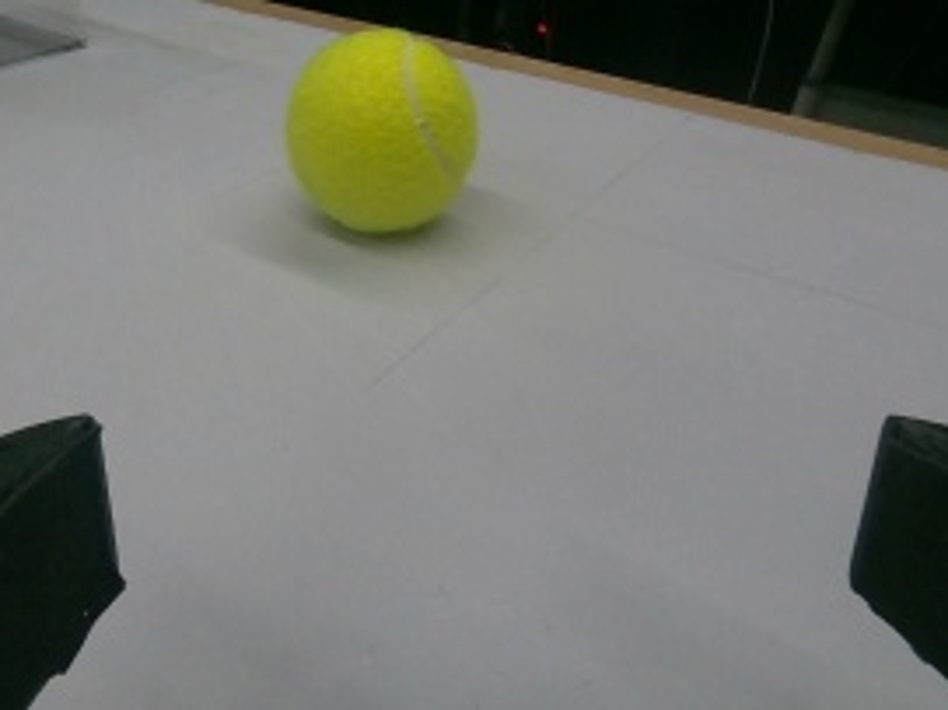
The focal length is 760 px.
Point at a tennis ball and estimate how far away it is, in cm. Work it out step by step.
Location: (379, 117)
Edge pixels: (288, 131), (477, 131)
Size in the image = 477 − 288 = 189 px
Actual size ≈ 6.1 cm
Depth = focal length × actual size ÷ size in the image = 760 × 6.1 ÷ 189 = 24.5 cm
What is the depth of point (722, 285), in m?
0.258
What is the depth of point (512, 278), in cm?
25.6
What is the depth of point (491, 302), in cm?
24.4
